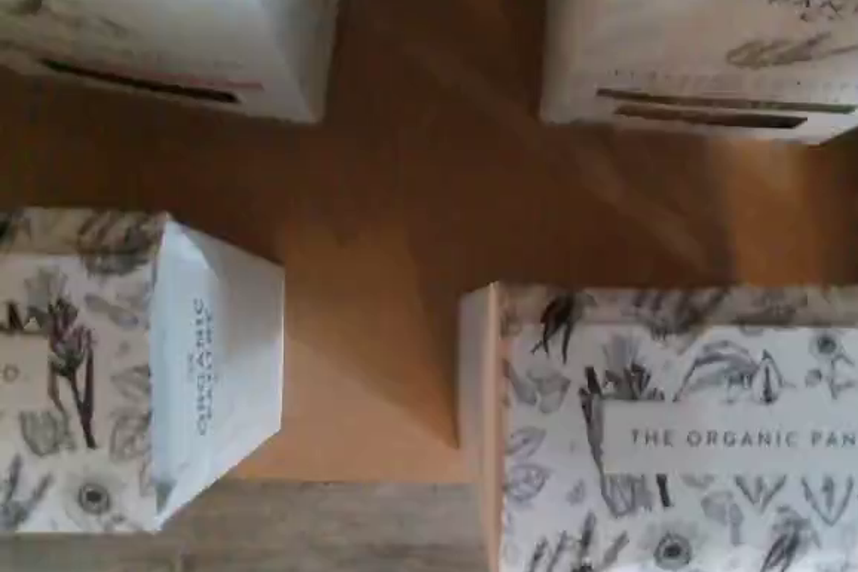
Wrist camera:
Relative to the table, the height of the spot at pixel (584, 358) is 18.6 centimetres.
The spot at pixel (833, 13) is 14.5 centimetres above the table.
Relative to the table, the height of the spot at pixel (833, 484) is 18.7 centimetres.
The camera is 36.8 centimetres above the table.
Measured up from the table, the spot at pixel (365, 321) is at 0.0 centimetres.
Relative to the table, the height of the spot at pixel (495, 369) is 18.4 centimetres.
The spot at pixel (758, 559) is 18.6 centimetres above the table.
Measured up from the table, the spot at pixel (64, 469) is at 18.4 centimetres.
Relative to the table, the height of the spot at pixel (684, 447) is 18.7 centimetres.
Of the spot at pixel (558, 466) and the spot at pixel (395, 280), the spot at pixel (395, 280) is lower.
